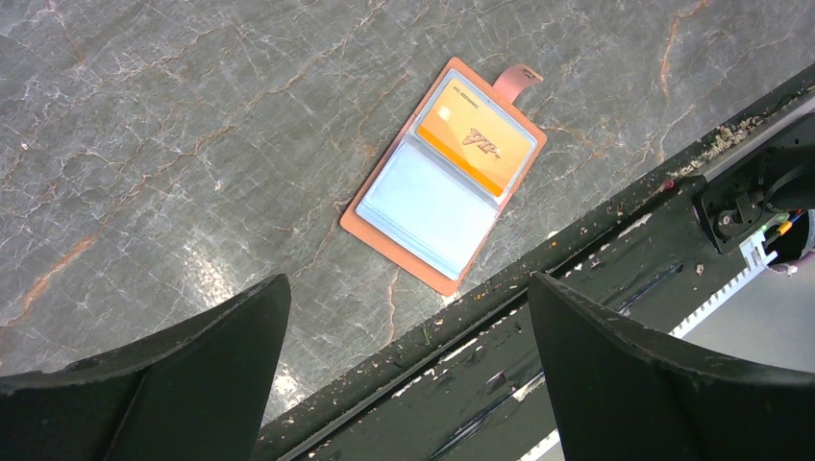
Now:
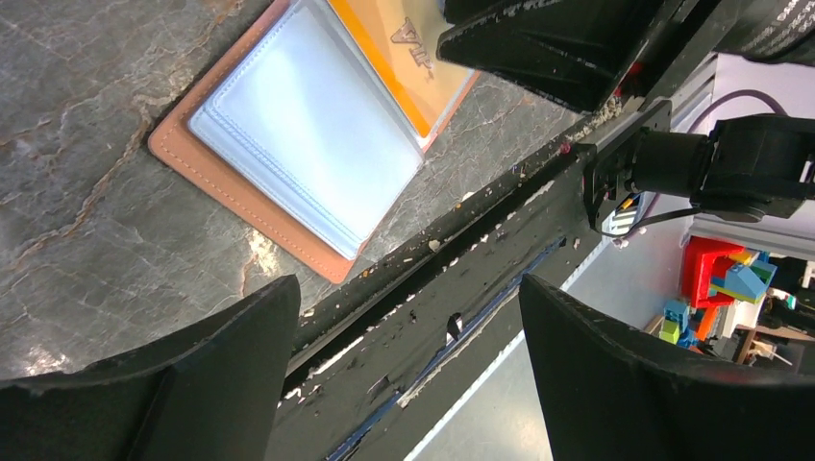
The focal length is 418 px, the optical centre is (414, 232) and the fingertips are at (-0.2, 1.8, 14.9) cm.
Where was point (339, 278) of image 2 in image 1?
[450, 293]
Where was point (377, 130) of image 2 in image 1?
[463, 199]
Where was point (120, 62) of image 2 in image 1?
[327, 188]
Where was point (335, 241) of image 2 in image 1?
[442, 268]
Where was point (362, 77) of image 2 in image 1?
[446, 170]
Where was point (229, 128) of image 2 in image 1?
[374, 210]
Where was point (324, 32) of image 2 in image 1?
[419, 151]
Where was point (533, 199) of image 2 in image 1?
[629, 231]
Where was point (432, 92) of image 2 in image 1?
[500, 167]
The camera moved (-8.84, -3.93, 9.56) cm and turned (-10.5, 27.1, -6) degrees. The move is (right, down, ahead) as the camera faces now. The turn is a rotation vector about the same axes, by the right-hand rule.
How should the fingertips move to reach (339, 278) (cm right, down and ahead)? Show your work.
Same point in image 1: (450, 293)
Lens distortion: small
Without the rotation = (450, 293) rotated by (10.5, -27.1, 6) degrees = (241, 209)
Disparity in x = 241 - 339 = -98 px
Pixels from centre = 241 - 414 = -173 px
Depth = (focal length * move right - pixels from centre * move ahead) / disparity = (418 * (-8.84) - (-173) * 9.56) / (-98) = (-3695.12 - (-1653.88)) / (-98) = -2041.24 / (-98) = 20.8 cm
Right of the camera = (x - centre x) * depth / focal length = (339 - 414) * 20.8 / 418 = -3.7 cm
Down from the camera = (y - centre y) * depth / focal length = (278 - 232) * 20.8 / 418 = 2.3 cm
Offset = (right, down, depth) - fingertips = (-3.7, 2.3, 20.8) - (-0.2, 1.8, 14.9) = (-3.5, 0.5, 5.9) cm
If I closed now, would that point be between the fingertips? no
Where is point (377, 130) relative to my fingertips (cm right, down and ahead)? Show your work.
Same point in image 1: (463, 199)
Lens distortion: small
Without the rotation = (463, 199) rotated by (10.5, -27.1, 6) degrees = (265, 109)
Disparity in x = 265 - 377 = -112 px
Pixels from centre = 265 - 414 = -149 px
Depth = (focal length * move right - pixels from centre * move ahead) / disparity = (418 * (-8.84) - (-149) * 9.56) / (-112) = (-3695.12 - (-1424.44)) / (-112) = -2270.68 / (-112) = 20.3 cm
Right of the camera = (x - centre x) * depth / focal length = (377 - 414) * 20.3 / 418 = -1.8 cm
Down from the camera = (y - centre y) * depth / focal length = (130 - 232) * 20.3 / 418 = -5.0 cm
Offset = (right, down, depth) - fingertips = (-1.8, -5.0, 20.3) - (-0.2, 1.8, 14.9) = (-1.6, -6.8, 5.4) cm
If I closed now, would that point be between the fingertips? no
